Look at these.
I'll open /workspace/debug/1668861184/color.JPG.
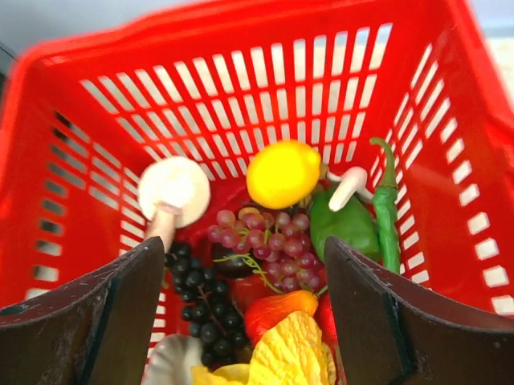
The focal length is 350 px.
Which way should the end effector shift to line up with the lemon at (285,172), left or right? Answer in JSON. {"value": "right"}
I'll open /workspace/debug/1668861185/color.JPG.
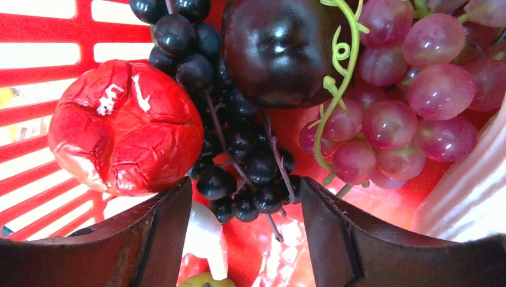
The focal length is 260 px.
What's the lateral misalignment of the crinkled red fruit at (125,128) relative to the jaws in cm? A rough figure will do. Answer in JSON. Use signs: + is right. {"right_cm": -5}
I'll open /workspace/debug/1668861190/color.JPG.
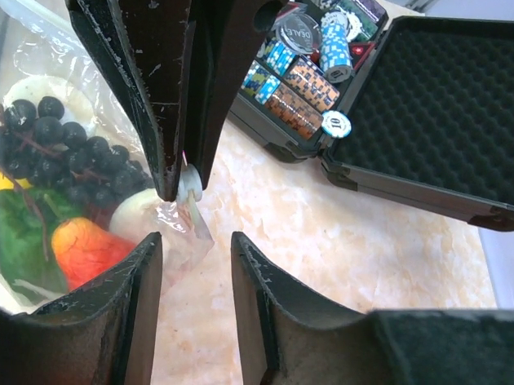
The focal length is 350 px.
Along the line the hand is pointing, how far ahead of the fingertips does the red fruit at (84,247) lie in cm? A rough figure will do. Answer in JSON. {"value_cm": 4}
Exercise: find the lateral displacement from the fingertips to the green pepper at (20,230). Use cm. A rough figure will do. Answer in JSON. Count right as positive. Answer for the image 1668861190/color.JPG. {"right_cm": -12}
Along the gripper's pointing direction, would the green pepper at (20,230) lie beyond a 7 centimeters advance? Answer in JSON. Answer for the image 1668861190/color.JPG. {"value": false}
